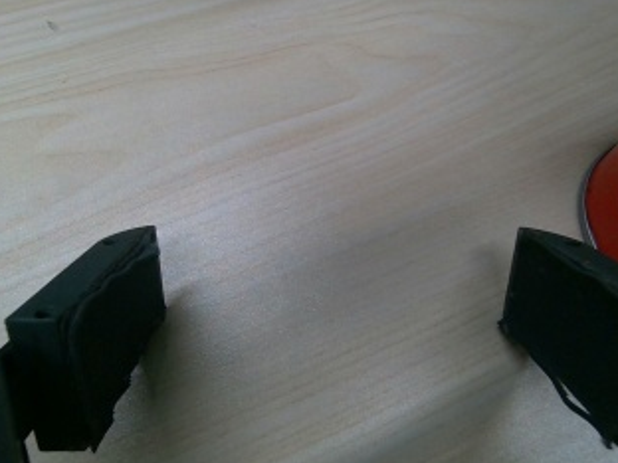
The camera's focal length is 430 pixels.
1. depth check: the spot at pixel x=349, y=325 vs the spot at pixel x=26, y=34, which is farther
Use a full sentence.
In this photo, of the spot at pixel x=349, y=325 and the spot at pixel x=26, y=34, the more distant one is the spot at pixel x=26, y=34.
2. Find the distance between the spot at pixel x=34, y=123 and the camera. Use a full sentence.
The spot at pixel x=34, y=123 has a depth from the camera of 0.128 m.
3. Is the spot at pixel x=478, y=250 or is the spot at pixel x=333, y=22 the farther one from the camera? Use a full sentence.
Of the spot at pixel x=478, y=250 and the spot at pixel x=333, y=22, the more distant from the viewpoint is the spot at pixel x=333, y=22.
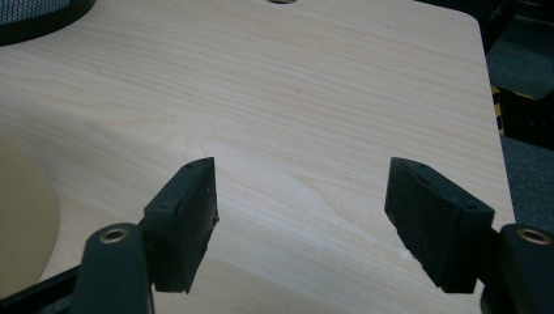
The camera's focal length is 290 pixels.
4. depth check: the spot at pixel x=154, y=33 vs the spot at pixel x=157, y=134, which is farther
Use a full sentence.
In this photo, of the spot at pixel x=154, y=33 and the spot at pixel x=157, y=134, the more distant one is the spot at pixel x=154, y=33.
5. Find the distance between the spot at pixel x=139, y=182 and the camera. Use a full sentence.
The spot at pixel x=139, y=182 has a depth from the camera of 0.181 m.
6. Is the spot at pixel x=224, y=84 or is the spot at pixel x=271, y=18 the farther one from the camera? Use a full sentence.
Of the spot at pixel x=224, y=84 and the spot at pixel x=271, y=18, the more distant from the viewpoint is the spot at pixel x=271, y=18.
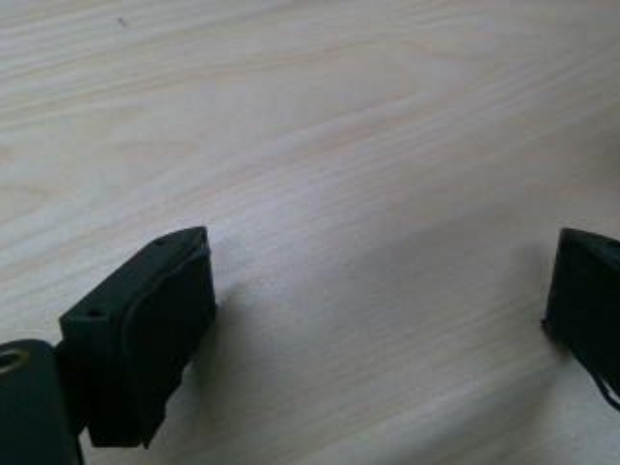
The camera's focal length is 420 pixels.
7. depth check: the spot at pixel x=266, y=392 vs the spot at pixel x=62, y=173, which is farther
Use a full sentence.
In this photo, of the spot at pixel x=266, y=392 and the spot at pixel x=62, y=173, the more distant one is the spot at pixel x=62, y=173.
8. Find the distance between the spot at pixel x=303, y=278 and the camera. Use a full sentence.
The spot at pixel x=303, y=278 has a depth from the camera of 0.107 m.
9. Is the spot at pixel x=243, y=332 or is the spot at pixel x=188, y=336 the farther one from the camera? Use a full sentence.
Of the spot at pixel x=243, y=332 and the spot at pixel x=188, y=336, the more distant from the viewpoint is the spot at pixel x=243, y=332.
